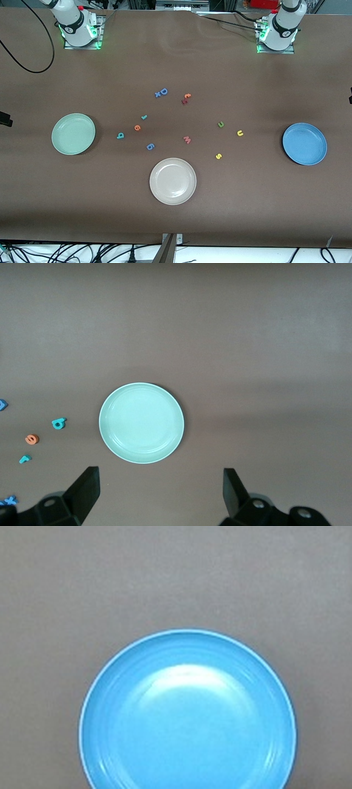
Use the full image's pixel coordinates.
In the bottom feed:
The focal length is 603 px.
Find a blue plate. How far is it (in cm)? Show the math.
Position in the image: (186, 735)
Endpoints: (80, 737), (296, 737)
Apparent size = 296 - 80 = 216 px
Actual size ≈ 19.9 cm
Distance from the camera = focal length · actual size / apparent size = 603 · 19.9 / 216 = 55.6 cm
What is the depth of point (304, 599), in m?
0.559
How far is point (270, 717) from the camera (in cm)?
55.8
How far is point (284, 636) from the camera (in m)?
0.563
